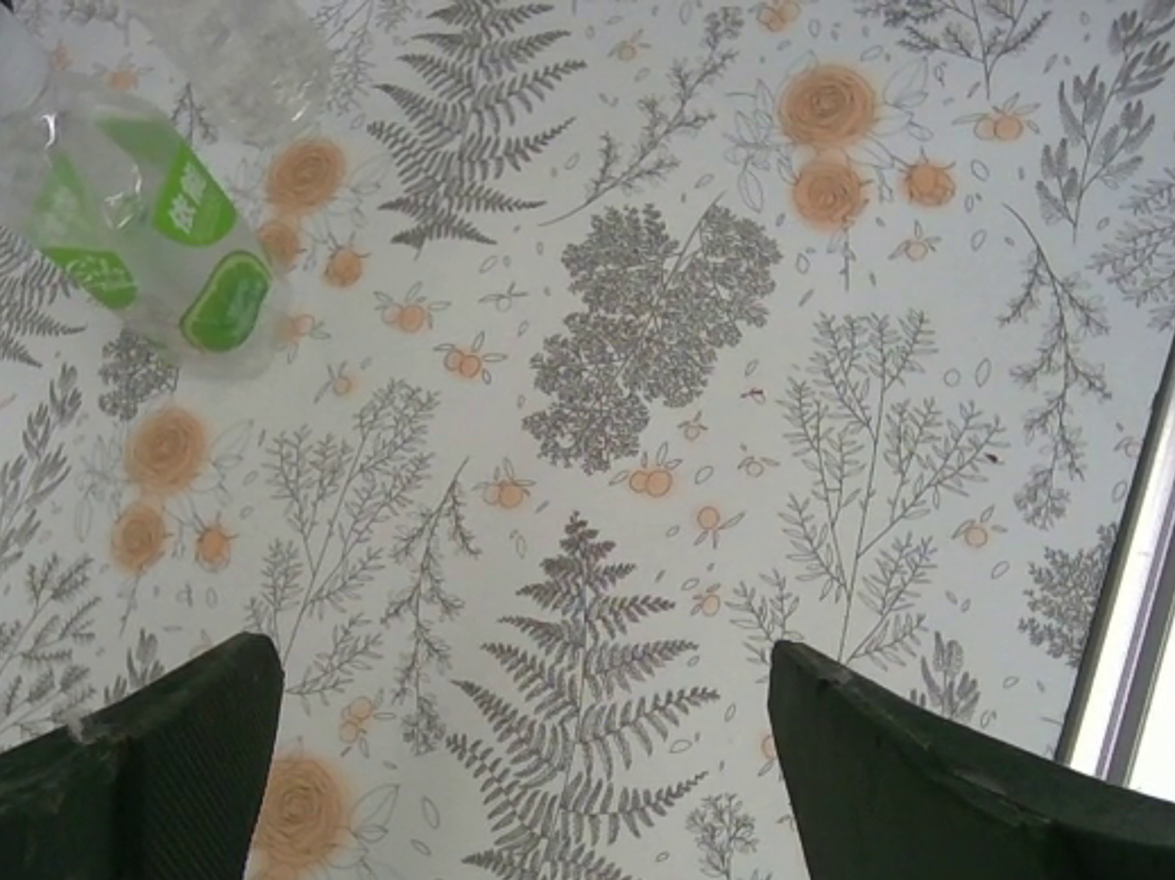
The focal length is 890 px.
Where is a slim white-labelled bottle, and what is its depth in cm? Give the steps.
Position in the image: (91, 170)
Edge pixels: (55, 260), (171, 122)
Size in the image = √((171 - 55)² + (260 - 122)²) = 180 px
True size ≈ 6.7 cm
Depth = focal length × true size / size in the image = 890 × 6.7 / 180 = 33.1 cm
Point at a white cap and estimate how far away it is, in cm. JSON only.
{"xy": [10, 55], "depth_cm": 26.3}
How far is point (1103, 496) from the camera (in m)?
0.32
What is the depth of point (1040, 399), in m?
0.33
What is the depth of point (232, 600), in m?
0.38
